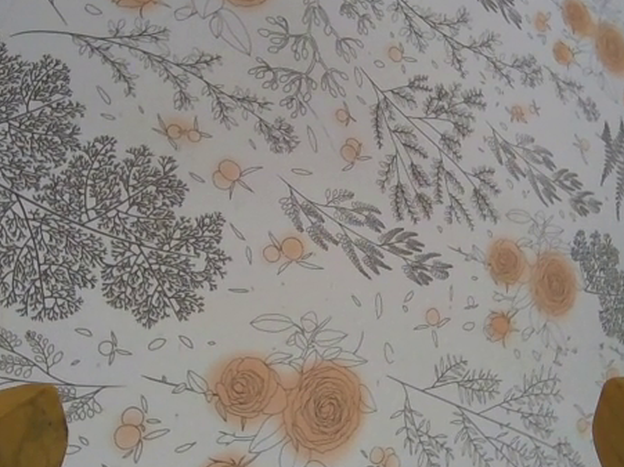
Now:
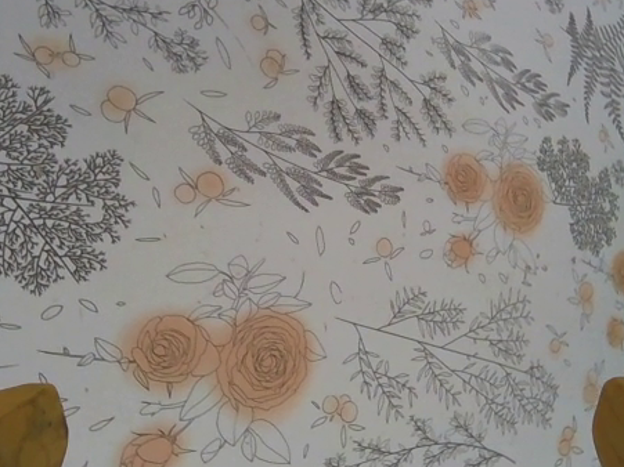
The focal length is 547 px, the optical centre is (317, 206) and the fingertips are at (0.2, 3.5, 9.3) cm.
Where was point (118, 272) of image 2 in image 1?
[212, 316]
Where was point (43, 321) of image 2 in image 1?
[149, 351]
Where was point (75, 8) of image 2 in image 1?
[201, 96]
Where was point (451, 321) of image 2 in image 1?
[488, 390]
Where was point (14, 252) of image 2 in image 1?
[134, 290]
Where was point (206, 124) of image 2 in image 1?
[293, 196]
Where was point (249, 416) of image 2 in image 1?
[307, 456]
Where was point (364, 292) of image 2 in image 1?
[413, 355]
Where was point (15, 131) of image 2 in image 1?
[146, 191]
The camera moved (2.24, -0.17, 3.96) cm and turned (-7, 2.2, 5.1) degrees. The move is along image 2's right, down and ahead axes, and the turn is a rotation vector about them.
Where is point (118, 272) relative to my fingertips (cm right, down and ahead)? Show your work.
In image 1: (212, 316)
Lens distortion: small
Without the rotation = (212, 316) rotated by (7, -2.2, -5.1) degrees = (199, 258)
Parallax in x = 199 − 118 = 81 px
Pixels from centre = 199 − 317 = -118 px
Depth = (focal length × move right − pixels from centre × move ahead) ÷ parallax = (547 × 2.24 − (-118) × 3.96) ÷ 81 = (1225.28 − (-467.28)) ÷ 81 = 1692.56 ÷ 81 = 20.9 cm
Right of the camera = (x − centre x) × depth ÷ focal length = (118 − 317) × 20.9 ÷ 547 = -7.6 cm
Down from the camera = (y − centre y) × depth ÷ focal length = (272 − 206) × 20.9 ÷ 547 = 2.5 cm
Offset = (right, down, depth) − fingertips = (-7.6, 2.5, 20.9) − (0.2, 3.5, 9.3) = (-7.8, -1.0, 11.6) cm
Would closing now pinch that exact spot? no
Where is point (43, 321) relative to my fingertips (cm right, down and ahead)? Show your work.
In image 1: (149, 351)
Lens distortion: small
Without the rotation = (149, 351) rotated by (7, -2.2, -5.1) degrees = (141, 298)
Parallax in x = 141 − 43 = 98 px
Pixels from centre = 141 − 317 = -176 px
Depth = (focal length × move right − pixels from centre × move ahead) ÷ parallax = (547 × 2.24 − (-176) × 3.96) ÷ 98 = (1225.28 − (-696.96)) ÷ 98 = 1922.24 ÷ 98 = 19.6 cm
Right of the camera = (x − centre x) × depth ÷ focal length = (43 − 317) × 19.6 ÷ 547 = -9.8 cm
Down from the camera = (y − centre y) × depth ÷ focal length = (321 − 206) × 19.6 ÷ 547 = 4.1 cm
Offset = (right, down, depth) − fingertips = (-9.8, 4.1, 19.6) − (0.2, 3.5, 9.3) = (-10.0, 0.6, 10.3) cm
Would closing now pinch that exact spot? no
